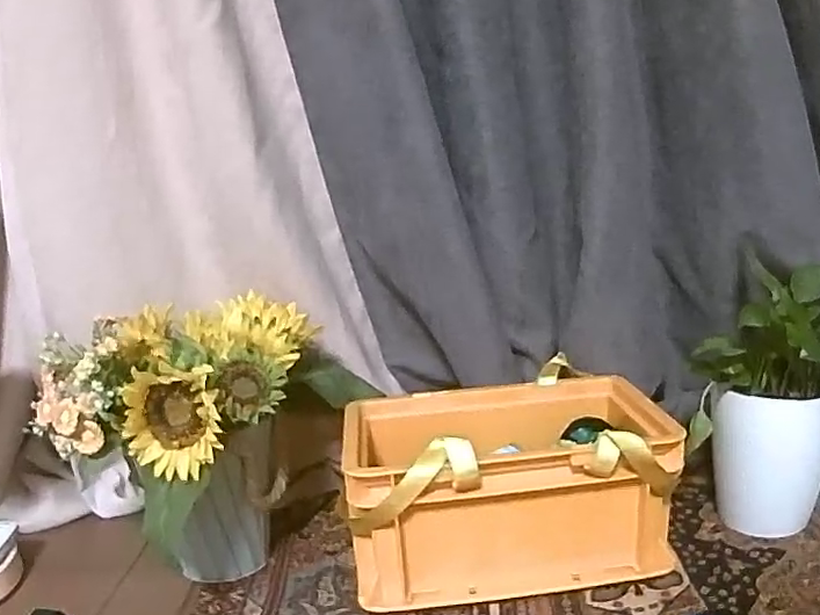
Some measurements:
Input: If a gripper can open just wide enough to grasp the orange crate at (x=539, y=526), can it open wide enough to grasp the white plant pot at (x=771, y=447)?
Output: yes
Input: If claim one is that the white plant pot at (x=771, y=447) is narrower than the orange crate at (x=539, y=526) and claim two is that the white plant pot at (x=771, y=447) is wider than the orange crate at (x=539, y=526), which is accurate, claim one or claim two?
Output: claim one
